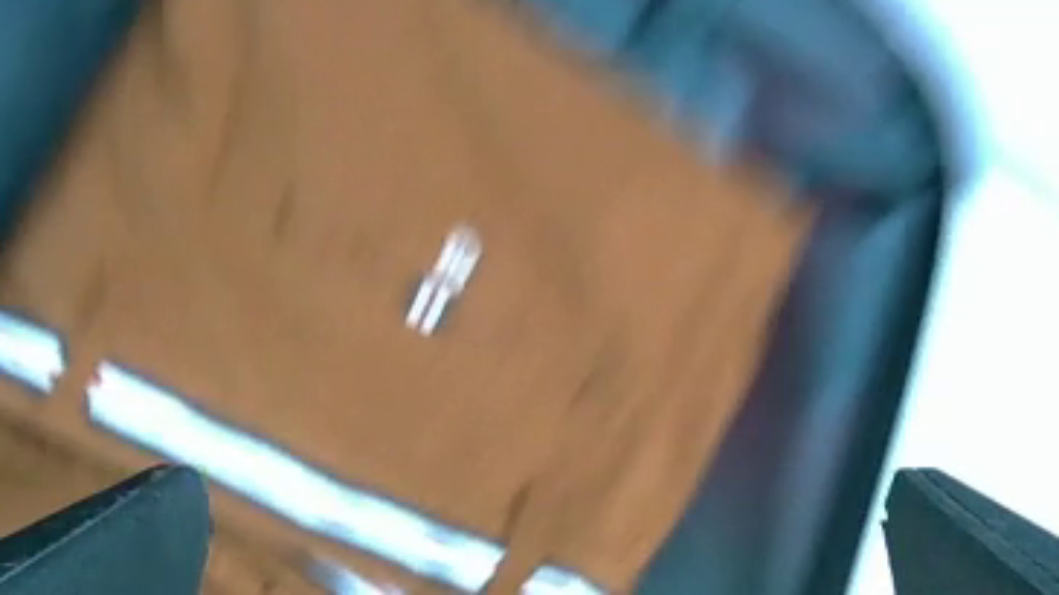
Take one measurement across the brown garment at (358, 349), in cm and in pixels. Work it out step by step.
Actual size ≈ 24.2 cm
Endpoints: (55, 166), (663, 534)
Size in the image = sqrt((663 - 55)^2 + (534 - 166)^2) = 711 px
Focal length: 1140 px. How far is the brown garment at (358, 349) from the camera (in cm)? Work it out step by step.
Depth = focal length * actual size / size in the image = 1140 * 24.2 / 711 = 38.8 cm
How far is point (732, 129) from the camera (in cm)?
58.1
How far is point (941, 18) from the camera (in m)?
0.646
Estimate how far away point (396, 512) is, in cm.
37.4
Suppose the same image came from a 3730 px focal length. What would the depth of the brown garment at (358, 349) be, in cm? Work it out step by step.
Depth = focal length * actual size / size in the image = 3730 * 24.2 / 711 = 127.0 cm
